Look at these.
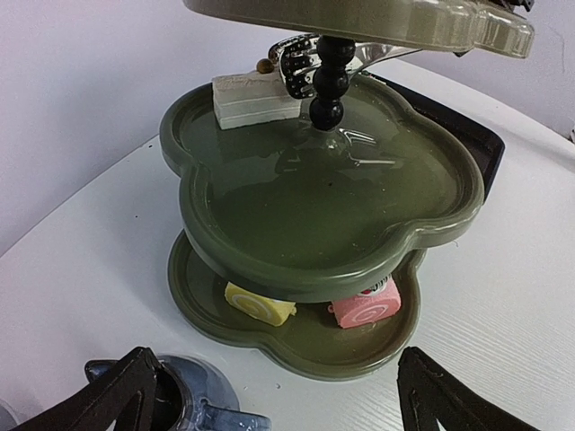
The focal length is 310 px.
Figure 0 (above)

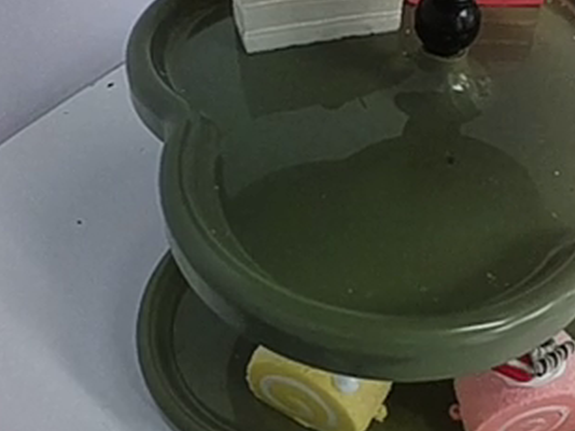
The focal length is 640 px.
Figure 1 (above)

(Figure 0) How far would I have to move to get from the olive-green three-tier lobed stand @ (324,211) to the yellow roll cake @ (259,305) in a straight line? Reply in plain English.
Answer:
Taking depth into account, the olive-green three-tier lobed stand @ (324,211) and the yellow roll cake @ (259,305) are 11.0 cm apart.
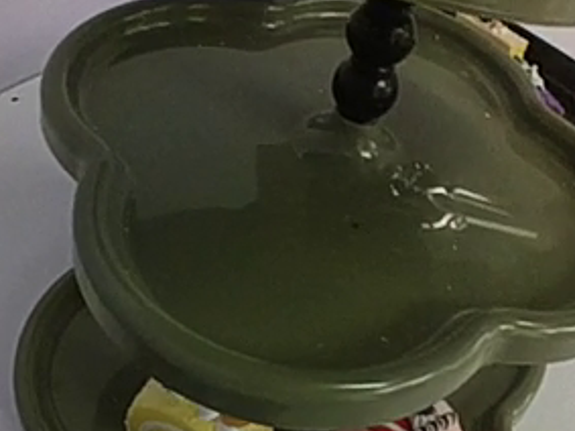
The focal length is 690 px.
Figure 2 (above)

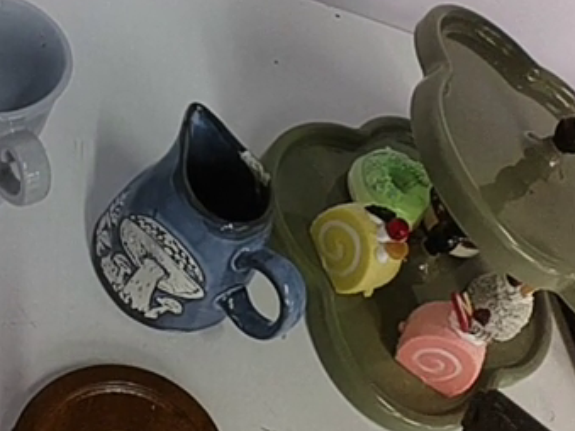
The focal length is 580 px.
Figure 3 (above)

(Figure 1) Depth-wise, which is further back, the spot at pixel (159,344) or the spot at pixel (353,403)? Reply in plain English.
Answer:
Comparing the spot at pixel (353,403) and the spot at pixel (159,344), the more distant object is the spot at pixel (159,344).
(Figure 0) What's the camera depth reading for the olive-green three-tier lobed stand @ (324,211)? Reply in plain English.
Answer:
Along the camera's viewing axis, the olive-green three-tier lobed stand @ (324,211) is 17.7 cm out.
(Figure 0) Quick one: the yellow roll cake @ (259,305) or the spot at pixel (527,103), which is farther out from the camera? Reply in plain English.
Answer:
Of the spot at pixel (527,103) and the yellow roll cake @ (259,305), the camera is farther from the spot at pixel (527,103).
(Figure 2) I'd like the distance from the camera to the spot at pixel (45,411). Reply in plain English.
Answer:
The camera is separated from the spot at pixel (45,411) by 30.4 cm.
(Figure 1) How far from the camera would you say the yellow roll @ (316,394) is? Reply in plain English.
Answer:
The distance from the camera to the yellow roll @ (316,394) is 25.2 cm.
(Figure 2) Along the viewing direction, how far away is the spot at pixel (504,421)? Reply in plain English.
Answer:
The depth of the spot at pixel (504,421) is 31.9 cm.
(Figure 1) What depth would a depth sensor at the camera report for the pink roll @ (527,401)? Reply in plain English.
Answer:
The depth of the pink roll @ (527,401) is 23.2 cm.
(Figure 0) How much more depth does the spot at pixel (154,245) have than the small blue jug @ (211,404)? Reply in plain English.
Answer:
Subtracting the depth of the small blue jug @ (211,404) from that of the spot at pixel (154,245) gives 15.7 cm.
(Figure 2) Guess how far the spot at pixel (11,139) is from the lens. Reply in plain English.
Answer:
Seen from the camera, the spot at pixel (11,139) lies at a depth of 45.8 cm.
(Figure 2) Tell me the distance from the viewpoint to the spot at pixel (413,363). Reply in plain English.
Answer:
The spot at pixel (413,363) appears at a camera distance of 18.4 cm.
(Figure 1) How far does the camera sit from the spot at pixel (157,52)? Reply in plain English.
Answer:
The photo places the spot at pixel (157,52) at a depth of 24.6 cm.
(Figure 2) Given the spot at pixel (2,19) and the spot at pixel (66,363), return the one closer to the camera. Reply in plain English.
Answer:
Measured from the camera, the closer of the spot at pixel (2,19) and the spot at pixel (66,363) is the spot at pixel (66,363).
